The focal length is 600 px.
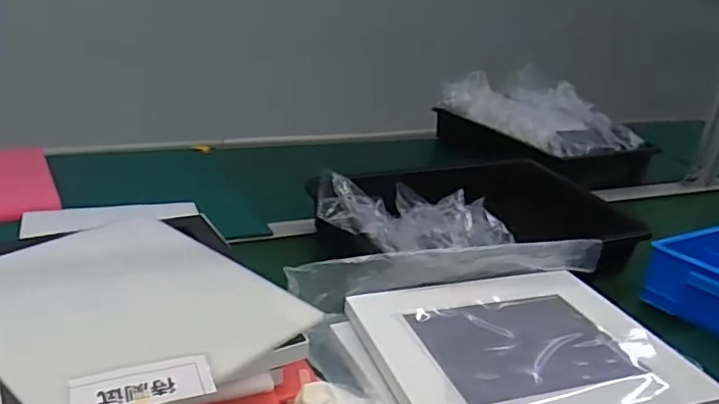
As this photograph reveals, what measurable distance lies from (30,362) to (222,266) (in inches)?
8.49

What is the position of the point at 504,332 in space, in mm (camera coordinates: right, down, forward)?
(152, 139, 632)

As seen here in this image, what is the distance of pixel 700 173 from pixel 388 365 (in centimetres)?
91.3

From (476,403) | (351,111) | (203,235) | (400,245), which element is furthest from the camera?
(351,111)

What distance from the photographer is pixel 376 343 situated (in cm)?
59.5

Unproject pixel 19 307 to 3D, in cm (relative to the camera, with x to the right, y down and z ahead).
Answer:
(-31.1, 9.7, 53.3)

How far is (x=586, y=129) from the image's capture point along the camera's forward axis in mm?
1188

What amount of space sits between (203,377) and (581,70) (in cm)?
114.1

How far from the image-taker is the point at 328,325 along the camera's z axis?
65.6 cm

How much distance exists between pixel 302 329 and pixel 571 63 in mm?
1038

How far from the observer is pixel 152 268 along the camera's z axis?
619mm

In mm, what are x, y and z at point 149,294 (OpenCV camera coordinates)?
(-207, 91, 577)

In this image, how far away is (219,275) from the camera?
2.023ft

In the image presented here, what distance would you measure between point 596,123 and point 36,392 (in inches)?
42.58

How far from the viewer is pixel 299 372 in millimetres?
580

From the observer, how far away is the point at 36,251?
24.71 inches

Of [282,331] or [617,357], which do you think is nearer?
[282,331]

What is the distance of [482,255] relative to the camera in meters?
0.689

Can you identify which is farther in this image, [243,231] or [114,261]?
[243,231]

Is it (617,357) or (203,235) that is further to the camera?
(203,235)

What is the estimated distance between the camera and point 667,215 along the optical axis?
127.7 centimetres

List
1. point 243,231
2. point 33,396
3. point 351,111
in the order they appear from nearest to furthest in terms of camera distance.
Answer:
point 33,396 → point 243,231 → point 351,111

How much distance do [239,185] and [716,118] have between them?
3.366 feet
